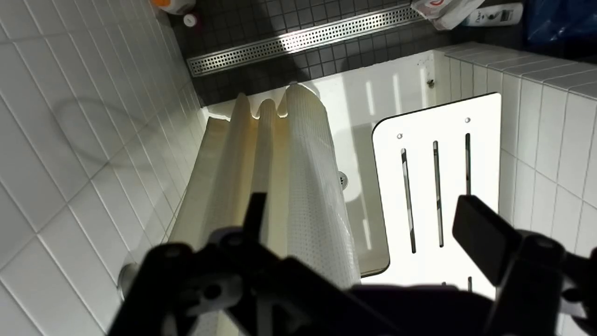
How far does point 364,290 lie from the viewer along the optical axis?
0.09 metres

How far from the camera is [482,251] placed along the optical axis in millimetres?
137

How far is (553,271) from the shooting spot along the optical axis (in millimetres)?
94

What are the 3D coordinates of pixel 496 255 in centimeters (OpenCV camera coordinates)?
(7.4, 3.2, 12.8)

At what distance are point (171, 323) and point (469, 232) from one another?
0.12 m

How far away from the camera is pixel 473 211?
14.5 cm

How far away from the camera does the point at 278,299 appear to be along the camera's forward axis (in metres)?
0.09

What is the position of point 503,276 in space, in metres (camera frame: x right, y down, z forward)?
(0.075, 0.039, 0.125)

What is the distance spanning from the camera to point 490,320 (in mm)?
73

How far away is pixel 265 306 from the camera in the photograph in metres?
0.10

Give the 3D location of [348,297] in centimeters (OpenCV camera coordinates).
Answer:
(1.2, 3.1, 8.4)

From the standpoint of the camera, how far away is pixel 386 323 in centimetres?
7.2

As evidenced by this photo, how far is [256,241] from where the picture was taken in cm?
11.5
